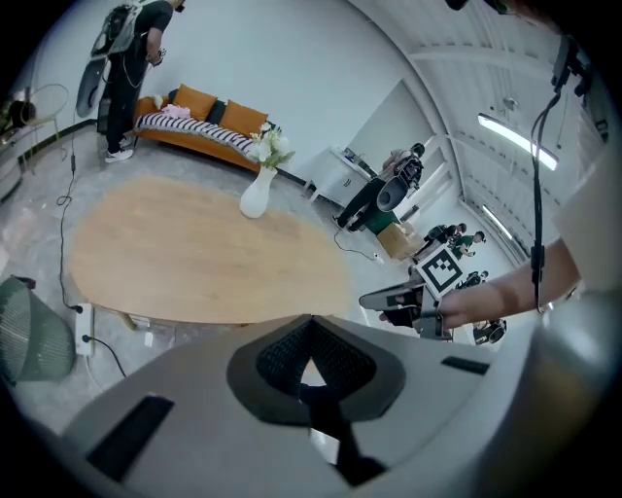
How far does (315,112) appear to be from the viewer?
5.320 ft

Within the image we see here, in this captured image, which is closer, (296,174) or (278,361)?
(278,361)

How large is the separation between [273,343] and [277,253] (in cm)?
45.2

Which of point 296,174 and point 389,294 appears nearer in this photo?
point 389,294

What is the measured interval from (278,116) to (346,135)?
1.066 meters

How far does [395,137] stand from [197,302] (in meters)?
3.392

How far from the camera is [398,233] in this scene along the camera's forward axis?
2.584 metres

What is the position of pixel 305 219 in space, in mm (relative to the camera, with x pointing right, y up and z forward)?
(-55, 304, 1729)

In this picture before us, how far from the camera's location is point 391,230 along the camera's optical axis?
2730 millimetres

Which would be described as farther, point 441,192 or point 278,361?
point 441,192

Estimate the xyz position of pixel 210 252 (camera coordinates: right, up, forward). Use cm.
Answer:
(-28.0, -2.1, 36.7)

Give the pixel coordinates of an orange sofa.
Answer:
[199, 113]

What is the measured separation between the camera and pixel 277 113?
1529 millimetres

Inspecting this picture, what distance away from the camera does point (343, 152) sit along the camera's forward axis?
2.059 metres

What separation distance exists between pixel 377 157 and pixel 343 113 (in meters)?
1.114

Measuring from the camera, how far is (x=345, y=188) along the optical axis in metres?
2.162

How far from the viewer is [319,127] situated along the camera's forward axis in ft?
5.911

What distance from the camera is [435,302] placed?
18.0cm
